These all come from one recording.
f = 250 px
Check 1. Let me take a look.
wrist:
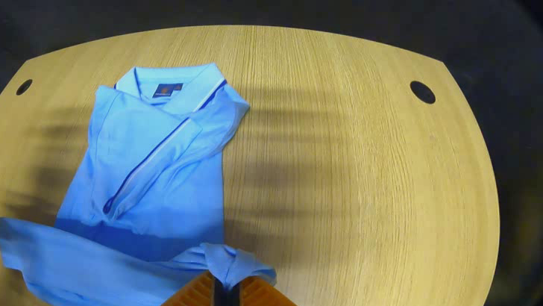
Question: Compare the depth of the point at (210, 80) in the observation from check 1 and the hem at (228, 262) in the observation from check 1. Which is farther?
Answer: The point at (210, 80) in the observation from check 1

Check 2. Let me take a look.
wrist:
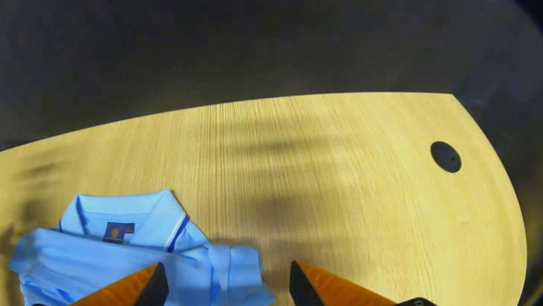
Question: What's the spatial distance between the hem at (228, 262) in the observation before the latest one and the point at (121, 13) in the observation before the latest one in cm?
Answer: 51.6 centimetres

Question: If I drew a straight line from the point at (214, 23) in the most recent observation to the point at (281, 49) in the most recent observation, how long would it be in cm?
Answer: 8.5 centimetres

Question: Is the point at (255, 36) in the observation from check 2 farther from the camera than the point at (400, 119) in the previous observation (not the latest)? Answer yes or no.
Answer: No

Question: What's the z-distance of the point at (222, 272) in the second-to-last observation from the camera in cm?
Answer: 12.1 centimetres

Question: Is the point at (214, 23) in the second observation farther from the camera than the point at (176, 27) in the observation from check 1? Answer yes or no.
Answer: No

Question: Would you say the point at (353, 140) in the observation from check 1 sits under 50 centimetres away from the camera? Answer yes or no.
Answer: Yes

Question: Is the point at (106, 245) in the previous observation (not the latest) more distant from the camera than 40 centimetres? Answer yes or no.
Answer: No

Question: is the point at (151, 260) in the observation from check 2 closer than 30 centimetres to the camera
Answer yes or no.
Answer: Yes

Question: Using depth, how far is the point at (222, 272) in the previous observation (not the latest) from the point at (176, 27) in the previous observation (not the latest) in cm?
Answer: 50.0 centimetres

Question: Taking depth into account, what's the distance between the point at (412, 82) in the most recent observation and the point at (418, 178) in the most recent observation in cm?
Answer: 18.9 centimetres

